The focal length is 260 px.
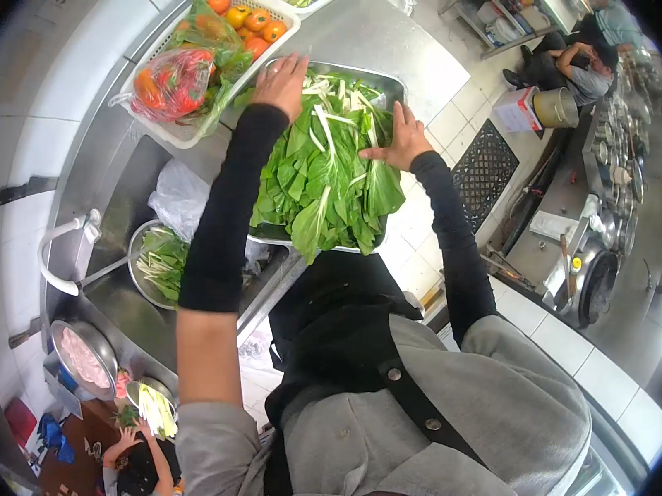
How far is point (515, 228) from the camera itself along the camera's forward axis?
57.09 inches

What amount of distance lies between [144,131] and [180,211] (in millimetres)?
267

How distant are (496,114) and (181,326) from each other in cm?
209.8

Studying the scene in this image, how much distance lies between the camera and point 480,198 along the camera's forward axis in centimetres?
155.0

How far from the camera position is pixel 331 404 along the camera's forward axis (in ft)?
0.754

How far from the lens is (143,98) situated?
298 millimetres

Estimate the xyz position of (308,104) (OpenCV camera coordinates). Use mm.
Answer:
(-41, -273, 425)

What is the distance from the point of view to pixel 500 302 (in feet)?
3.390

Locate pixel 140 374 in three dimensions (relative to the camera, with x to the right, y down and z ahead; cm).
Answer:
(-72.0, 47.7, 67.0)

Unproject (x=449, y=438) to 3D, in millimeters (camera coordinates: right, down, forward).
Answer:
(99, 156, 148)

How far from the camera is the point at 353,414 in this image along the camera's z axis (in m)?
0.204

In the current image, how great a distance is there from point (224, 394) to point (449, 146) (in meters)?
1.692

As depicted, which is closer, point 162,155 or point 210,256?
point 210,256

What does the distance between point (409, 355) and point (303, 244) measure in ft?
1.020

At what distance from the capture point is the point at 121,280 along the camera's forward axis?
80.8cm

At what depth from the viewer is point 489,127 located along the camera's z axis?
142.8cm

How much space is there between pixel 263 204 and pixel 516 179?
1962 mm

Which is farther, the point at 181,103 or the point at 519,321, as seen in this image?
the point at 519,321

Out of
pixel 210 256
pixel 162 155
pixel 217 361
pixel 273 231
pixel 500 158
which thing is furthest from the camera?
pixel 500 158

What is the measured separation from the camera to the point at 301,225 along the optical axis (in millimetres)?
497

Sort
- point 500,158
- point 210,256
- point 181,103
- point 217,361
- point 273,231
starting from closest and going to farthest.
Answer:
point 217,361, point 210,256, point 181,103, point 273,231, point 500,158

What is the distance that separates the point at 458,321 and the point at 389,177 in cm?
29.1

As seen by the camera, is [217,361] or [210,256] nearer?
[217,361]
